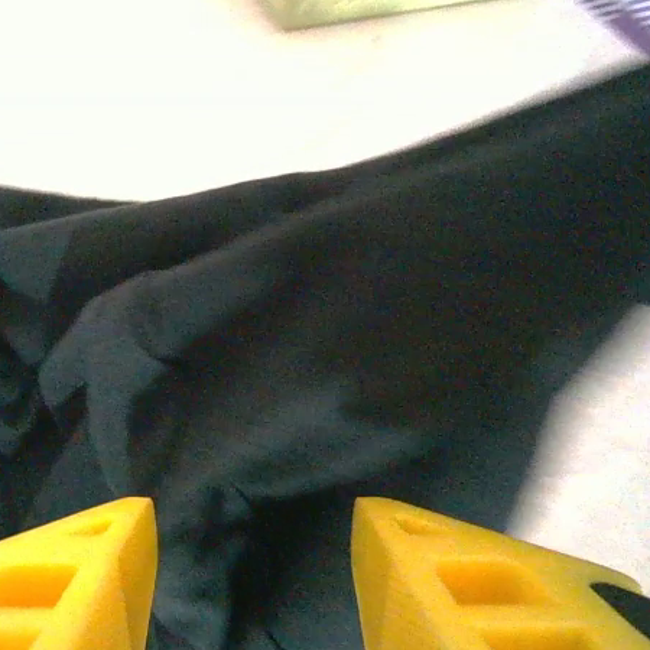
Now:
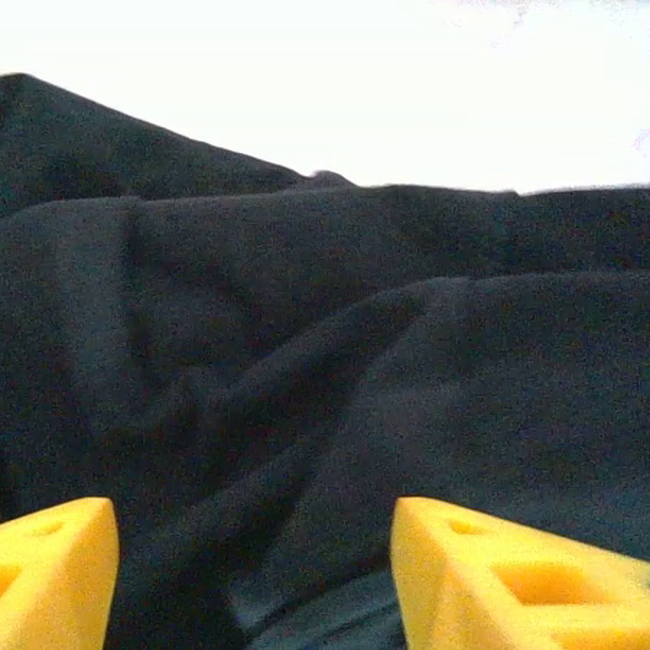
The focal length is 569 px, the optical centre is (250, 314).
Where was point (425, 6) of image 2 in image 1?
[286, 51]
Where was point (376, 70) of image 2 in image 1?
[247, 111]
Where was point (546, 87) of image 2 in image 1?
[407, 93]
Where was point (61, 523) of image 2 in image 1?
on the gripper
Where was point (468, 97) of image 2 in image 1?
[335, 116]
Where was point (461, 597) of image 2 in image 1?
on the gripper
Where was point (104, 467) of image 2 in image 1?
[2, 453]
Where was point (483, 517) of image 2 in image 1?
on the gripper
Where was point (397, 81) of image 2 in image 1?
[268, 116]
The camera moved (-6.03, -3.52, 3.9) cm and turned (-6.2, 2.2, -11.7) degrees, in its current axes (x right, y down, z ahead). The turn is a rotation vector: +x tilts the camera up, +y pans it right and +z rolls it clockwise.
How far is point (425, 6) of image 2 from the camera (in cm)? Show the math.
Same point in image 1: (286, 51)
Lens distortion: small
Corrected for the turn = (286, 51) rotated by (6.2, -2.2, 11.7) degrees = (328, -15)
Parallax in x = 328 - 425 = -97 px
Pixels from centre = 328 - 250 = 78 px
Depth = (focal length × move right - pixels from centre × move ahead) / parallax = (569 × (-6.03) - 78 × 3.9) / (-97) = (-3431.07 - 304.2) / (-97) = -3735.27 / (-97) = 38.5 cm
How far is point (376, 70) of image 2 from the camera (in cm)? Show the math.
Same point in image 1: (247, 111)
Lens distortion: small
Corrected for the turn = (247, 111) rotated by (6.2, -2.2, 11.7) degrees = (274, 41)
Parallax in x = 274 - 376 = -102 px
Pixels from centre = 274 - 250 = 24 px
Depth = (focal length × move right - pixels from centre × move ahead) / parallax = (569 × (-6.03) - 24 × 3.9) / (-102) = (-3431.07 - 93.6) / (-102) = -3524.67 / (-102) = 34.6 cm
